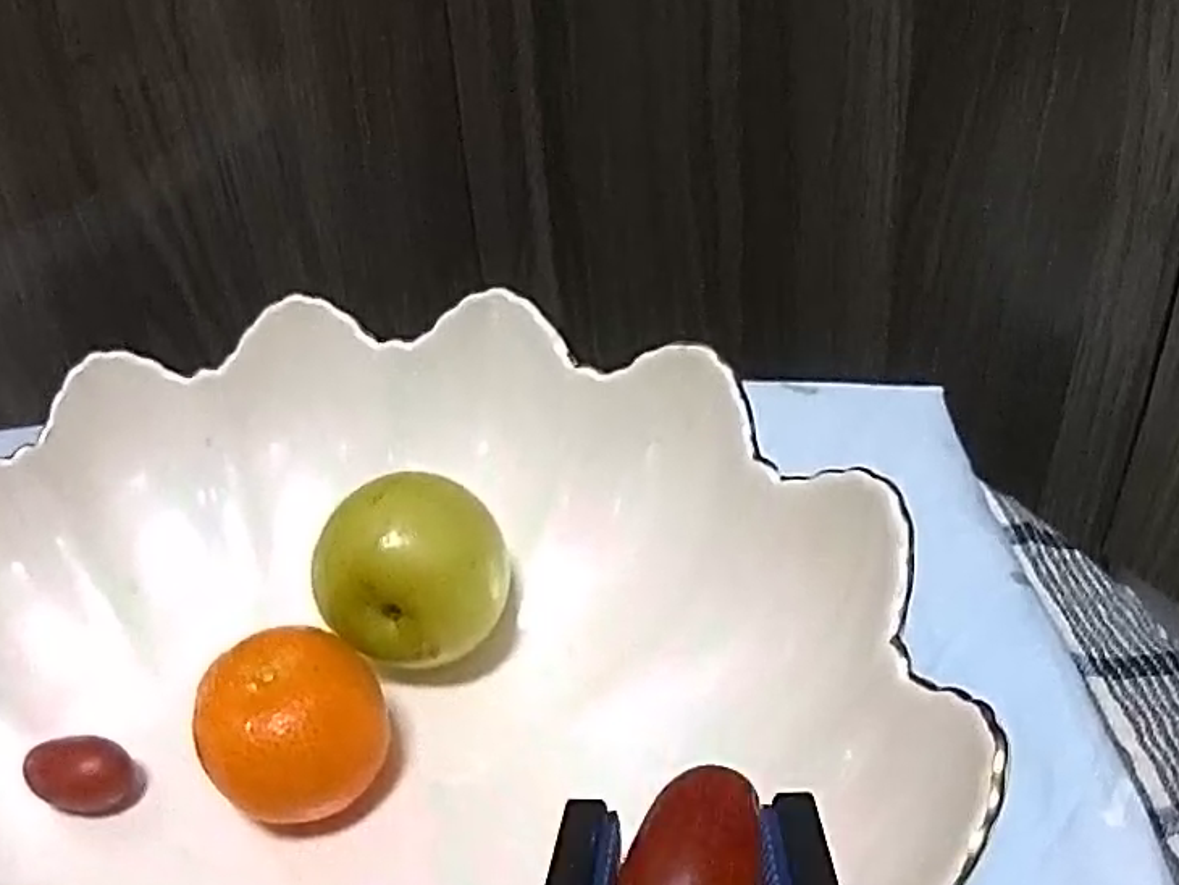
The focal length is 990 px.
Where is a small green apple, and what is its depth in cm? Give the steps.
Location: (414, 556)
Endpoints: (342, 501), (482, 641)
Apparent span = √((482 - 342)² + (641 - 501)²) = 198 px
Real span ≈ 4.6 cm
Depth = focal length × real span / apparent span = 990 × 4.6 / 198 = 23.0 cm
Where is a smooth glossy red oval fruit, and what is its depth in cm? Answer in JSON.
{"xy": [683, 884], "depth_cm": 10.9}
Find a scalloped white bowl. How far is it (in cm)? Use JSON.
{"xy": [701, 608], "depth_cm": 22.6}
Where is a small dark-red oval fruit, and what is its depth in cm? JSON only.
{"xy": [83, 775], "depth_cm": 20.3}
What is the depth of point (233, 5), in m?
0.382
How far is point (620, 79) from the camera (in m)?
0.447
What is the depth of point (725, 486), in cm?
22.5
